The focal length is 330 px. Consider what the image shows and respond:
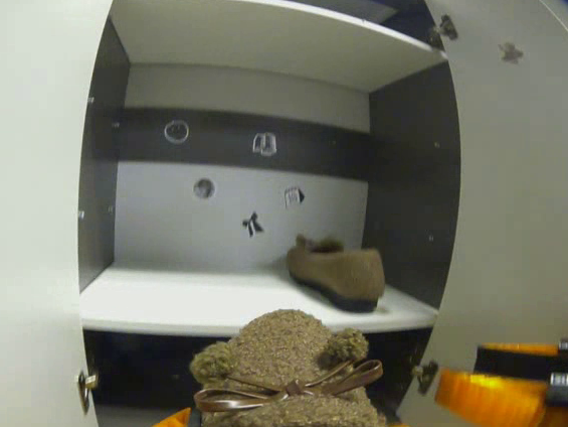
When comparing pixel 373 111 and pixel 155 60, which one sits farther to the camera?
pixel 373 111

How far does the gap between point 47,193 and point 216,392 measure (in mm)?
210

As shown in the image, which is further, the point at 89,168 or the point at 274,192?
the point at 274,192

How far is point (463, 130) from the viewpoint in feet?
1.287

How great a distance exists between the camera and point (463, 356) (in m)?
0.327

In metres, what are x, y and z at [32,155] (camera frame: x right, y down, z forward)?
(-0.169, -0.054, 0.171)

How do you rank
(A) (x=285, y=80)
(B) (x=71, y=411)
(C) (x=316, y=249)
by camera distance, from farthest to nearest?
(A) (x=285, y=80) → (C) (x=316, y=249) → (B) (x=71, y=411)

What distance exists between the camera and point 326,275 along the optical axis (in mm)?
431

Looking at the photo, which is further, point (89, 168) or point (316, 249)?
point (316, 249)

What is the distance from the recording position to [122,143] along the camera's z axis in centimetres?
53.6

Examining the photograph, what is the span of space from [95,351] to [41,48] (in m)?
0.439

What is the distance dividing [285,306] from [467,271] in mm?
253

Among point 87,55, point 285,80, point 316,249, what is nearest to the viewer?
point 87,55

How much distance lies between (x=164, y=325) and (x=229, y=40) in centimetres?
48.4

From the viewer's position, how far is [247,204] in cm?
60.6

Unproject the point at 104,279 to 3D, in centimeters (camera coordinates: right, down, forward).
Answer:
(-26.8, 10.9, 41.7)

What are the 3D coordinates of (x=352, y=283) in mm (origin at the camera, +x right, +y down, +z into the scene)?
(89, 96, 393)

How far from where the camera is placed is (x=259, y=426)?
8.4cm

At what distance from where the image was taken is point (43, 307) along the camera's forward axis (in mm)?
188

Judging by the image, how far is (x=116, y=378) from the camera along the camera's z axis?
397mm

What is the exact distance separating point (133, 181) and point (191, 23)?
1.118 feet

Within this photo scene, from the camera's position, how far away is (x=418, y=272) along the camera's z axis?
0.481 meters

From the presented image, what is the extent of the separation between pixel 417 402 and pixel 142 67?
0.800 metres
